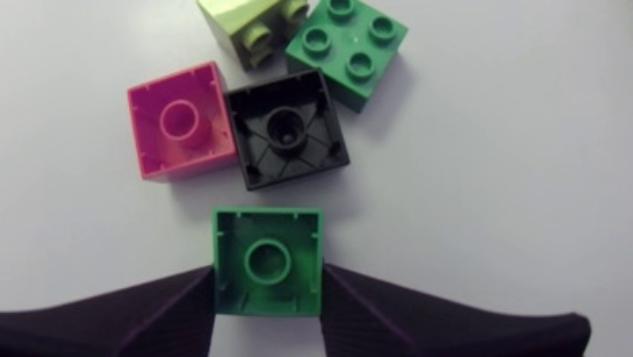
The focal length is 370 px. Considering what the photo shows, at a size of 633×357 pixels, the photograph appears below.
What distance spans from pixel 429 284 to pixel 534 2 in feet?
0.46

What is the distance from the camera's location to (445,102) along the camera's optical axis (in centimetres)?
13.6

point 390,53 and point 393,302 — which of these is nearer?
point 393,302

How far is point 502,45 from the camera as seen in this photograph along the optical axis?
14.0 centimetres

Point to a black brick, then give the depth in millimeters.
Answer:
(288,130), 117 millimeters

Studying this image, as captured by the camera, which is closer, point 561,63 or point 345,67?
point 345,67

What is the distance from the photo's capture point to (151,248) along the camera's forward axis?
0.13 metres

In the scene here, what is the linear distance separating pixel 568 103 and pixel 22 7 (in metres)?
0.27

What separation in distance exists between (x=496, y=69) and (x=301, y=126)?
9.0 cm

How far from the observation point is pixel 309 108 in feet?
0.39

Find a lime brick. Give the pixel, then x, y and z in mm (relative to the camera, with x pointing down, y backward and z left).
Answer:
(254, 4), at (-54, -104, 18)

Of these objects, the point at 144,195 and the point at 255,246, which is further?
the point at 144,195

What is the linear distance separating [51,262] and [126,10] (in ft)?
0.38

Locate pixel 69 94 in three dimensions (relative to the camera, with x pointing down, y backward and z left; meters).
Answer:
(-0.037, -0.131, 0.105)

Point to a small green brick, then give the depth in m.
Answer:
[267,256], 0.109 m

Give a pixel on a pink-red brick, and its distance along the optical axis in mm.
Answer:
(180,117), 115 mm

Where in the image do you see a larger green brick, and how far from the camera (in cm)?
[349,46], 11.8 cm

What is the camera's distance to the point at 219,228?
0.11 m

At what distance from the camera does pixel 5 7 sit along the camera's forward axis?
0.438 ft

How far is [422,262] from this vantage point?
130 mm

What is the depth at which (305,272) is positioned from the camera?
0.11 m

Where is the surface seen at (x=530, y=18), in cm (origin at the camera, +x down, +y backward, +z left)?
(-7.3, -14.2, -10.3)
